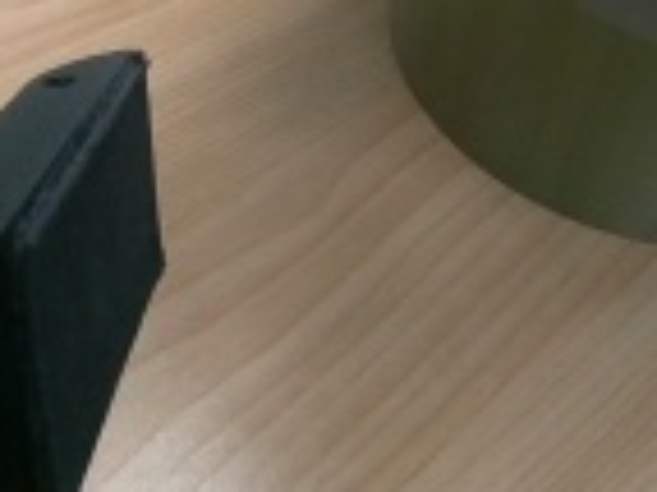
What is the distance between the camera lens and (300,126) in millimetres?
278

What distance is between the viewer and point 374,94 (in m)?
0.286

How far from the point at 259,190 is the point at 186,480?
0.079 metres

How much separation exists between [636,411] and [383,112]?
0.351ft

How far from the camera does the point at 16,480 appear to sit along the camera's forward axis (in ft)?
0.276

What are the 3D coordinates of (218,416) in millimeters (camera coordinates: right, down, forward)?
(-24, 37, 228)

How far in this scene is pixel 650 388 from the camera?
23.8 centimetres

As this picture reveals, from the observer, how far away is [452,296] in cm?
24.9

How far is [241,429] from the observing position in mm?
226

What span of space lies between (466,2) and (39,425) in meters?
0.180

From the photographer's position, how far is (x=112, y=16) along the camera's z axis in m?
0.298

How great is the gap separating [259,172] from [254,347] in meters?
0.052

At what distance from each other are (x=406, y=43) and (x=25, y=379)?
216 mm

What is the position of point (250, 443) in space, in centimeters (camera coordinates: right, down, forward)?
(-1.7, 4.3, 22.4)

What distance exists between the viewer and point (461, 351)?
241mm

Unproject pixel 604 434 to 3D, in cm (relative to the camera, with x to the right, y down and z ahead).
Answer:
(6.4, 4.3, 23.1)

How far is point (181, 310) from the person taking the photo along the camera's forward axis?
0.794 ft

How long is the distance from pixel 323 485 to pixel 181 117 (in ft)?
0.364
